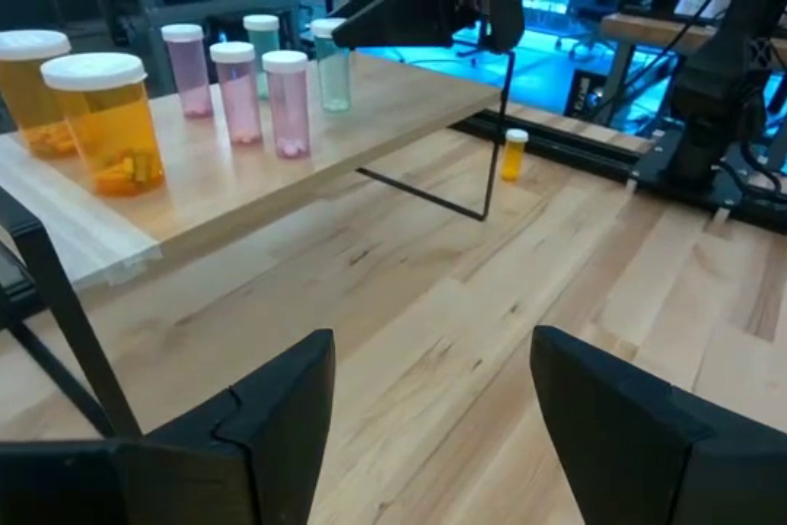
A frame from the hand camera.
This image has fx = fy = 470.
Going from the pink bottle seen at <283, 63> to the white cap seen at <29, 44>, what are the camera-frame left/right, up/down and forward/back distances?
left: 13.8 cm, up: 0.5 cm and back: 1.4 cm
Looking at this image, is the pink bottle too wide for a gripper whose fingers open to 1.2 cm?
yes
